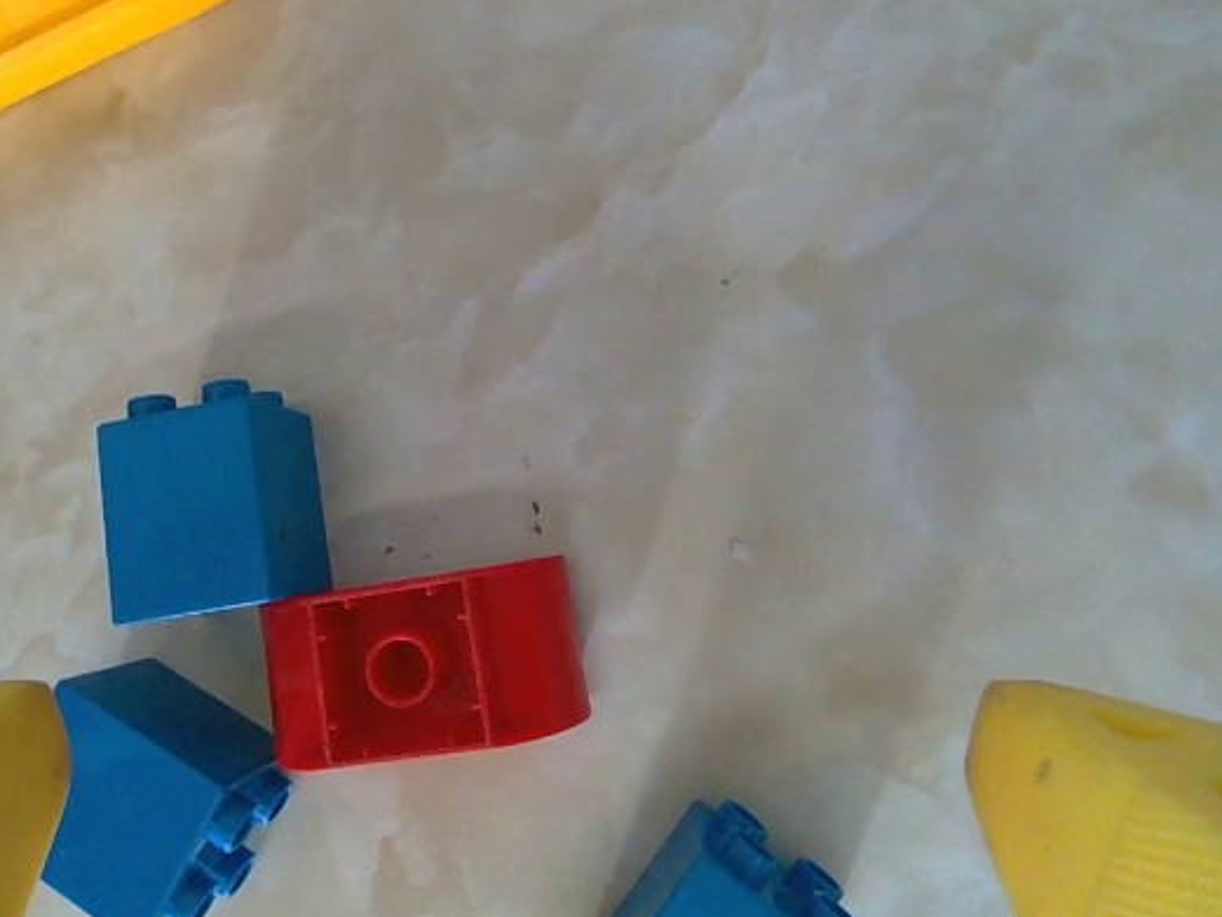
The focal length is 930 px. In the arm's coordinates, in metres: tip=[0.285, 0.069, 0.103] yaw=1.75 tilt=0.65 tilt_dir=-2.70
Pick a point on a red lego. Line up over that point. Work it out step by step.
Red lego: pixel (449, 662)
Going straight down, the gripper lands at: (607, 637)
Error right in the picture ≈ -0.027 m
Error up in the picture ≈ -0.003 m
Picture right, in the arm's axes = (cos(yaw), sin(yaw)) = (cos(1.75), sin(1.75)) = (-0.178, 0.984)
Picture up, in the arm's axes = (-sin(yaw), cos(yaw)) = (-0.984, -0.178)
Move = error right × picture right + error up × picture up = -0.027 × (-0.178, 0.984) + (-0.003) × (-0.984, -0.178) = (0.008, -0.026) m
Goal = tip + move = (0.285, 0.069) + (0.008, -0.026) = (0.293, 0.043) m
Distance to move = √(0.008² + (-0.026)²) = 0.027 m
Lined up to begin with (within 0.02 m)? 0.027 ≥ 0.02, so no
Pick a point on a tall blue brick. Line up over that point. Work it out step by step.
Tall blue brick: pixel (714, 880)
Going straight down, the gripper lands at: (607, 637)
Error right in the picture ≈ 0.019 m
Error up in the picture ≈ -0.035 m
Picture right, in the arm's axes = (cos(yaw), sin(yaw)) = (cos(1.75), sin(1.75)) = (-0.178, 0.984)
Picture up, in the arm's axes = (-sin(yaw), cos(yaw)) = (-0.984, -0.178)
Move = error right × picture right + error up × picture up = 0.019 × (-0.178, 0.984) + (-0.035) × (-0.984, -0.178) = (0.031, 0.025) m
Goal = tip + move = (0.285, 0.069) + (0.031, 0.025) = (0.316, 0.094) m
Distance to move = √(0.031² + 0.025²) = 0.040 m
Lined up to begin with (within 0.02 m)? 0.040 ≥ 0.02, so no
